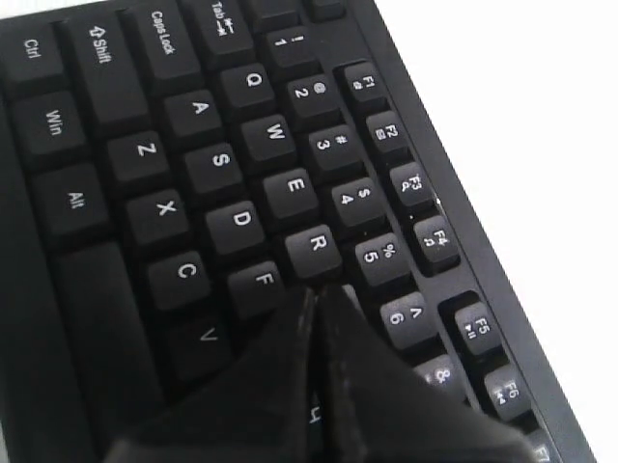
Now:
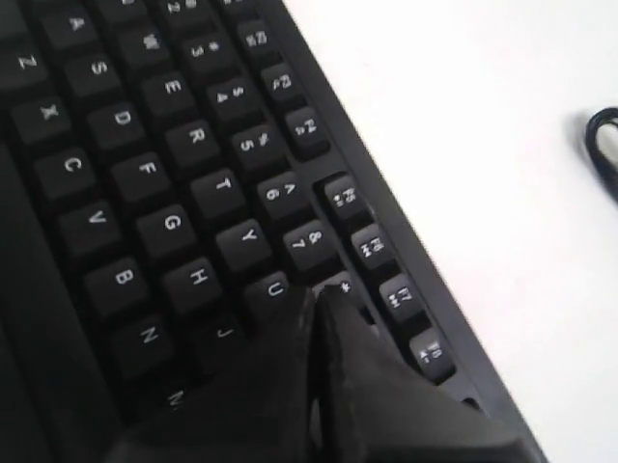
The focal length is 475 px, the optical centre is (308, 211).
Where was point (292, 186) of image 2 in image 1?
[419, 309]
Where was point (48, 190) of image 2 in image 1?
[160, 300]
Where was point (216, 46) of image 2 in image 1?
[345, 135]
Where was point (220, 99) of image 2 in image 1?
[346, 199]
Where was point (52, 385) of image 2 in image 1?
out of view
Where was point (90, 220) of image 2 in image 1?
[201, 338]
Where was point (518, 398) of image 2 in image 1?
out of view
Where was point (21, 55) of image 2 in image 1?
[140, 137]
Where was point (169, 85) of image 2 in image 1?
[293, 179]
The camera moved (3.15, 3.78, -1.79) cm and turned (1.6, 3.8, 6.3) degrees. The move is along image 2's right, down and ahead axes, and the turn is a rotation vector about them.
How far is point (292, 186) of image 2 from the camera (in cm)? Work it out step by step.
Same point in image 1: (419, 309)
Lens distortion: small
With the camera's turn undone = (419, 309) rotated by (-1.6, -3.8, -6.3) degrees = (398, 310)
Shift in y = 310 − 186 = 124 px
Pixels from centre = 310 − 211 = 99 px
Depth = (focal length × move down − pixels from centre × move ahead) ÷ shift = (475 × 3.78 − 99 × (-1.79)) ÷ 124 = (1795.5 − (-177.21)) ÷ 124 = 1972.71 ÷ 124 = 15.9 cm
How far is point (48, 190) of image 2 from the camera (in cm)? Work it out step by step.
Same point in image 1: (160, 300)
Lens distortion: small
With the camera's turn undone = (160, 300) rotated by (-1.6, -3.8, -6.3) degrees = (136, 334)
Shift in y = 334 − 190 = 144 px
Pixels from centre = 334 − 211 = 123 px
Depth = (focal length × move down − pixels from centre × move ahead) ÷ shift = (475 × 3.78 − 123 × (-1.79)) ÷ 144 = (1795.5 − (-220.17)) ÷ 144 = 2015.67 ÷ 144 = 14.0 cm
